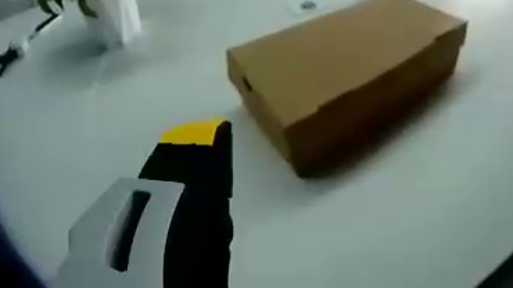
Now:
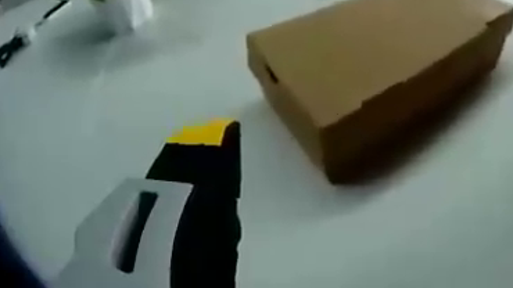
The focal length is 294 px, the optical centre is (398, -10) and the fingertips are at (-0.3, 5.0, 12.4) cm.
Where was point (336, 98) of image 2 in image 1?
[299, 103]
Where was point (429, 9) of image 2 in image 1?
[385, 25]
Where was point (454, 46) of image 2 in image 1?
[401, 59]
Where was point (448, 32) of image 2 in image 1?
[398, 46]
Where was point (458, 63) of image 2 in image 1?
[403, 74]
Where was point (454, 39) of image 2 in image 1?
[402, 52]
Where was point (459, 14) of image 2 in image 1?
[411, 30]
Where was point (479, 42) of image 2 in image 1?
[425, 55]
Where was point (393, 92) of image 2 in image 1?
[346, 98]
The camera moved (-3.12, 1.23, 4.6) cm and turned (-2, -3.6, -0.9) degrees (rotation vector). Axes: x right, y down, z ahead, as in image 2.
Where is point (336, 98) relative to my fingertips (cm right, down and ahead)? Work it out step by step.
Match in image 1: (299, 103)
Lens distortion: too large to triangulate
Depth by eye ≈ 21.4 cm
Right of the camera ≈ -4.8 cm
Down from the camera ≈ 8.4 cm
Offset = (right, down, depth) - fingertips = (-4.8, 8.4, 21.4) - (-0.3, 5.0, 12.4) = (-4.5, 3.4, 9.0) cm
If I closed now, would that point be between the fingertips? no
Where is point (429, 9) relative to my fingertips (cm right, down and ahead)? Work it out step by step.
Match in image 1: (385, 25)
Lens distortion: small
With the camera's turn undone = (385, 25) rotated by (2, 3.6, 0.9) degrees = (403, 15)
Parallax in x = 403 - 429 = -26 px
Pixels from centre = 403 - 398 = 5 px
Depth = (focal length × move right - pixels from centre × move ahead) / parallax = (294 × (-3.12) - 5 × 4.6) / (-26) = (-917.28 - 23) / (-26) = -940.28 / (-26) = 36.2 cm
Right of the camera = (x - centre x) × depth / focal length = (429 - 398) × 36.2 / 294 = 3.8 cm
Down from the camera = (y - centre y) × depth / focal length = (9 - (-10)) × 36.2 / 294 = 2.3 cm
Offset = (right, down, depth) - fingertips = (3.8, 2.3, 36.2) - (-0.3, 5.0, 12.4) = (4.1, -2.7, 23.8) cm
If I closed now, would that point be between the fingertips? no
